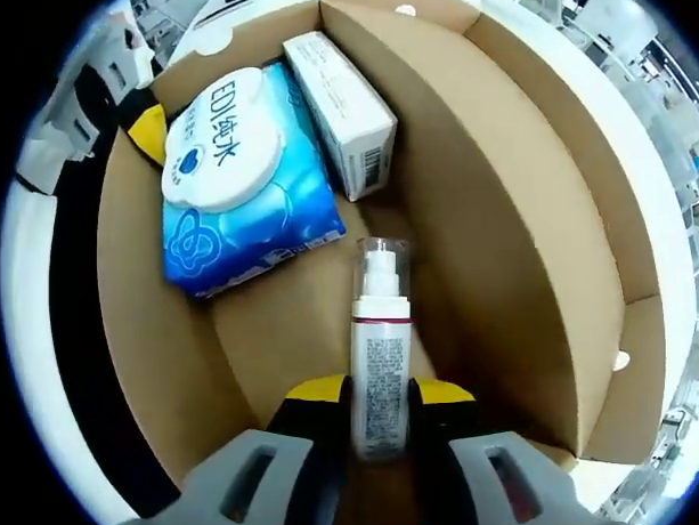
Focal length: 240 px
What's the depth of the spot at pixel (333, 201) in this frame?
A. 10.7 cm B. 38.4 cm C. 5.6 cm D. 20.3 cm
A.
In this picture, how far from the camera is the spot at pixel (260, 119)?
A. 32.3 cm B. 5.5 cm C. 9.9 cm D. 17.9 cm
C.
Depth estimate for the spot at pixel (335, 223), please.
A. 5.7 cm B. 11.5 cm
B.
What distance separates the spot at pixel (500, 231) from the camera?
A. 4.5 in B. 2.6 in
B.
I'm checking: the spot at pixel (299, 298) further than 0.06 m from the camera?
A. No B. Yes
B.
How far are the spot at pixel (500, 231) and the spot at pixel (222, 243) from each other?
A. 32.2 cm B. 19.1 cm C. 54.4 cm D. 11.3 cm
D.
